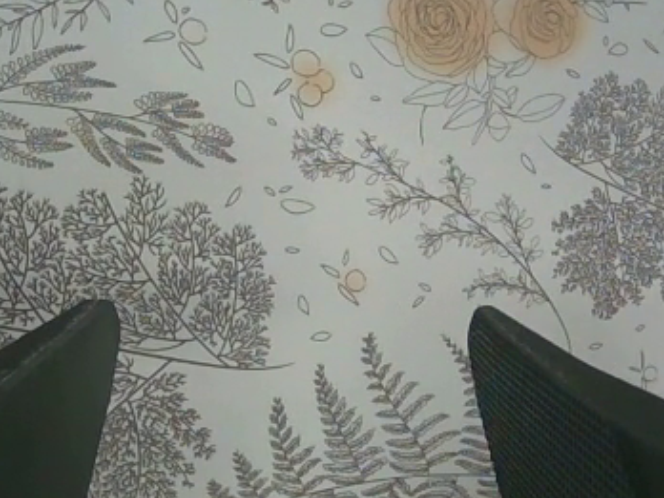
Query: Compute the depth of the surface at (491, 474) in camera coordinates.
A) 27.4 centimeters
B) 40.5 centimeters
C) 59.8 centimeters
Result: A) 27.4 centimeters
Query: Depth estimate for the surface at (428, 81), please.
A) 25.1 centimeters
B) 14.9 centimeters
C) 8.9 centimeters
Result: A) 25.1 centimeters
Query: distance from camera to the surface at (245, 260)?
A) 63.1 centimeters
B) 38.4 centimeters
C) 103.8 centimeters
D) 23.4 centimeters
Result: D) 23.4 centimeters
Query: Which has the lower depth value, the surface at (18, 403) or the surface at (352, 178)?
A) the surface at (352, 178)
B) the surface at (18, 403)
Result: B) the surface at (18, 403)
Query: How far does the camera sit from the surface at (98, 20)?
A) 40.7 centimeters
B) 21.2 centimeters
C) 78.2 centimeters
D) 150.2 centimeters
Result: B) 21.2 centimeters
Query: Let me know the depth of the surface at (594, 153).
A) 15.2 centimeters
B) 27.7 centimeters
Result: B) 27.7 centimeters
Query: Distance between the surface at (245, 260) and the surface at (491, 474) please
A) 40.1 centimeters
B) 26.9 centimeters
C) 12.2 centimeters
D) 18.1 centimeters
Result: C) 12.2 centimeters
